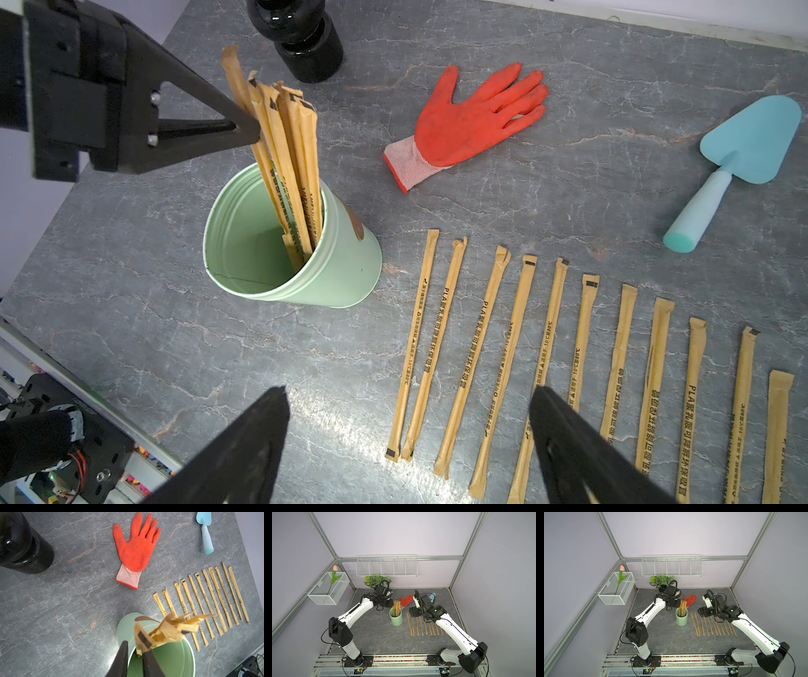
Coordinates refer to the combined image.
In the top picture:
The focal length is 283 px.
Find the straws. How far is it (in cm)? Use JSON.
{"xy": [289, 132], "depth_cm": 17.3}
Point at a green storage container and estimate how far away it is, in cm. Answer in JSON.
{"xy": [342, 270], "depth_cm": 24.5}
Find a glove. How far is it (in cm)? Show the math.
Location: (472, 112)
Opposite edges: (384, 153), (537, 70)
Span in pixels = sqrt((537 - 384)**2 + (153 - 70)**2) = 174 px
Physical span ~ 21.9 cm
Distance from the camera = focal length * physical span / span in pixels = 283 * 21.9 / 174 = 35.6 cm
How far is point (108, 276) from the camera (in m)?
0.422
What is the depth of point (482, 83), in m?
0.392
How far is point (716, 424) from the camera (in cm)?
26.4
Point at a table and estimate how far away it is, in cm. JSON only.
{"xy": [569, 196], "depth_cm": 33.6}
